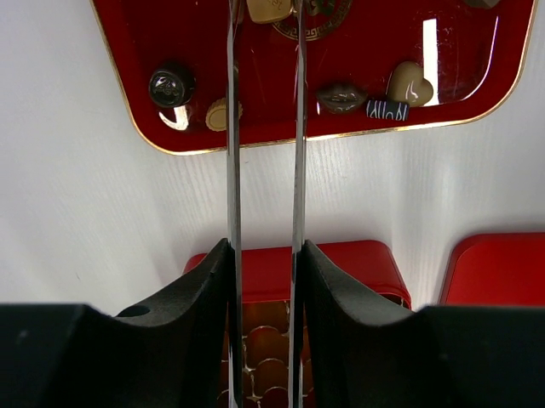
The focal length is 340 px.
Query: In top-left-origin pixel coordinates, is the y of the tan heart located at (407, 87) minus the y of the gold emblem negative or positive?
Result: positive
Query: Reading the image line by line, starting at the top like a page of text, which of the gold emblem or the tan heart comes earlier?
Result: the gold emblem
